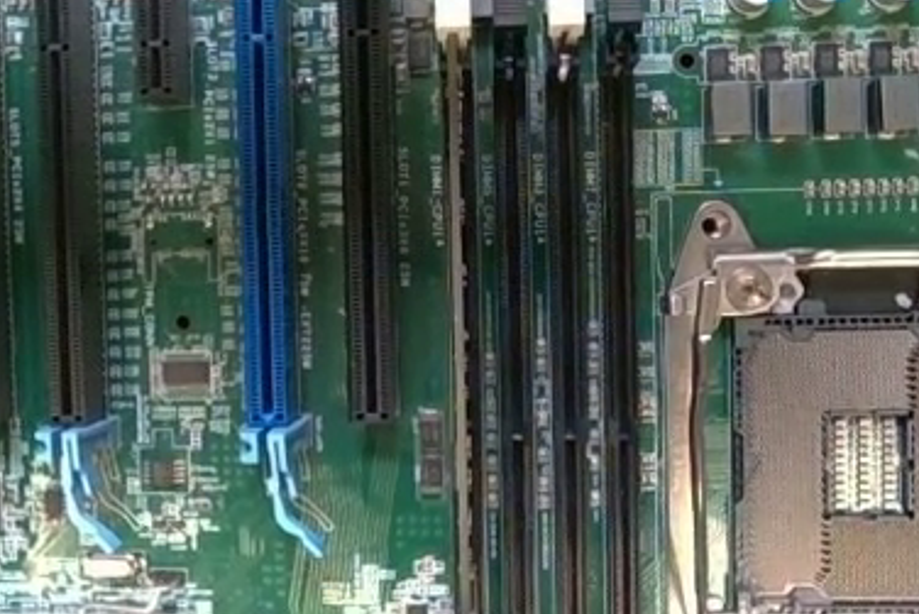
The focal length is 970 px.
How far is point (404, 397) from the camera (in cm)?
19.6
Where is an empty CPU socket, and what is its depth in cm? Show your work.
Position in the image: (873, 456)
Endpoints: (870, 314), (870, 612)
Size in the image = 612 − 314 = 298 px
True size ≈ 5.9 cm
Depth = focal length × true size / size in the image = 970 × 5.9 / 298 = 19.2 cm
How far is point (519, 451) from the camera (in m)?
0.192
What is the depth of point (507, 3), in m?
0.173
